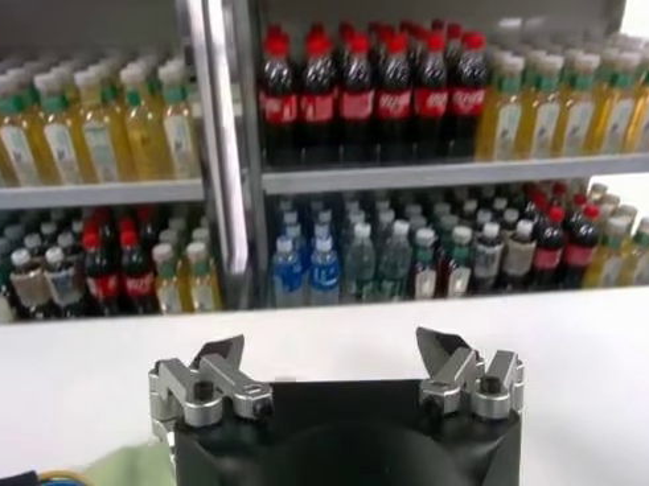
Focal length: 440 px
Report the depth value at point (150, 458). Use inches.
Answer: approximately 9.2 in
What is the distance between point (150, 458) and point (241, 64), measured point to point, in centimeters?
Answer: approximately 59.9 cm
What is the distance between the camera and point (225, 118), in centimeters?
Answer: approximately 67.7 cm
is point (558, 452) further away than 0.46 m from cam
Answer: no
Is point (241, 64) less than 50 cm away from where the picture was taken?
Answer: no
